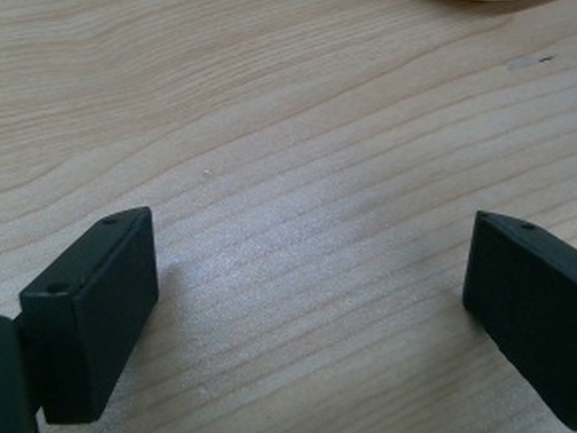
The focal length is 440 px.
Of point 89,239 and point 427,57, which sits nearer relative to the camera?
point 89,239

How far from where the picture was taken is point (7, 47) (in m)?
0.138

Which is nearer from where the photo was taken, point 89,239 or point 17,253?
point 89,239

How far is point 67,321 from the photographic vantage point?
0.060m

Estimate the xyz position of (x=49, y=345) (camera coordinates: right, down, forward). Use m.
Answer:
(-0.035, 0.019, 0.061)

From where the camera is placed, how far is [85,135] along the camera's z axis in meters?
0.123

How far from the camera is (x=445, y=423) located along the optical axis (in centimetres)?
9.2

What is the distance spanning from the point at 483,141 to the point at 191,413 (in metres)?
0.107

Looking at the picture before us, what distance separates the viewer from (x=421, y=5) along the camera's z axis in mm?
157

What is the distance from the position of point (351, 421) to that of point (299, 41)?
0.379ft

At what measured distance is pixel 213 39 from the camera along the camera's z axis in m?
0.144

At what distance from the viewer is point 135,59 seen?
13.8cm

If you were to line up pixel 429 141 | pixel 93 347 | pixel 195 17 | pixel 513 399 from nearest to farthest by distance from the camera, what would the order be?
pixel 93 347, pixel 513 399, pixel 429 141, pixel 195 17

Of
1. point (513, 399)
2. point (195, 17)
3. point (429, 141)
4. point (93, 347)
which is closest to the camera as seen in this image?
point (93, 347)

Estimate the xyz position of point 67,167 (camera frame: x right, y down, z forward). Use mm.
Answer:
(-62, -14, 117)

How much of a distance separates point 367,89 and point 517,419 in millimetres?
96

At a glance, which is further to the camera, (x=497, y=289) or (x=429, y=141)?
(x=429, y=141)

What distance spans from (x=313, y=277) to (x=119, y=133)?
7.0 centimetres

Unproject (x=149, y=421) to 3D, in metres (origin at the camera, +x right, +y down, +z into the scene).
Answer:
(-0.029, 0.043, 0.089)

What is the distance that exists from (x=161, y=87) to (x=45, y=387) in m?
0.096

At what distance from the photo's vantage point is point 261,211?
0.374ft

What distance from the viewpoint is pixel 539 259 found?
7.2 centimetres

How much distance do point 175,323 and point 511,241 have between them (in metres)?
0.071
